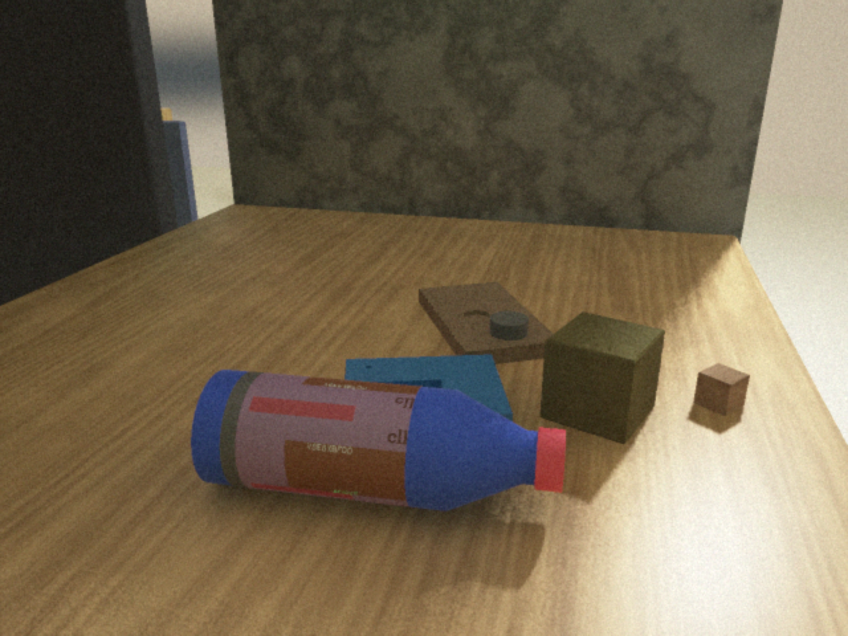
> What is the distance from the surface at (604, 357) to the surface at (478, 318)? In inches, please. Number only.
7
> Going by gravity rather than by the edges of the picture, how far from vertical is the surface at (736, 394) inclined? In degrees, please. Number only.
1
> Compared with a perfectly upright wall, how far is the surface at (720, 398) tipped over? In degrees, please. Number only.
0
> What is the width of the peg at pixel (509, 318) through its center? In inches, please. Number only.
1
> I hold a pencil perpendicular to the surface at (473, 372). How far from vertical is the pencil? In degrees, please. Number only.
0
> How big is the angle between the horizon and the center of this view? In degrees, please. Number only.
22
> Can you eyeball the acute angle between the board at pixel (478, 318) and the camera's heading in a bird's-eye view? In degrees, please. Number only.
14
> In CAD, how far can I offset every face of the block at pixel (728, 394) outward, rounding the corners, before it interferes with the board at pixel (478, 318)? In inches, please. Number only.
4
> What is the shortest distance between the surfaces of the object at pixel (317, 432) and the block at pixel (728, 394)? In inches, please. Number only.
6
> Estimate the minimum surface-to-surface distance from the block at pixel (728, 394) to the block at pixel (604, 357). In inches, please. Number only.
1
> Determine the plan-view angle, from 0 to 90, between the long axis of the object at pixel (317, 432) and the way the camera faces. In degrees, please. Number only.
79
